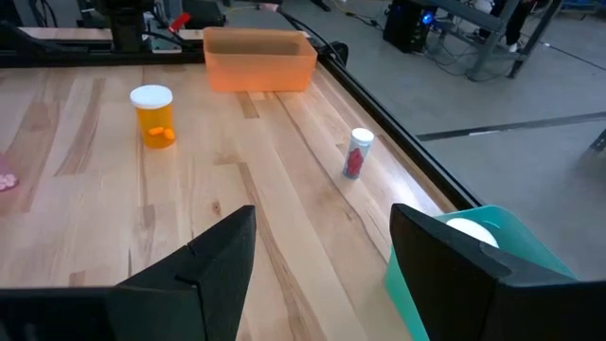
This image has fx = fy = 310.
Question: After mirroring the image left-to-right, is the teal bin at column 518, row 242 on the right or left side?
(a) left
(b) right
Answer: a

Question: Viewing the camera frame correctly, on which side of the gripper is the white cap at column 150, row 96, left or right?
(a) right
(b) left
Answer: b

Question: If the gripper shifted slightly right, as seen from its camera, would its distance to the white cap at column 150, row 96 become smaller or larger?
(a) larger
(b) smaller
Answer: a

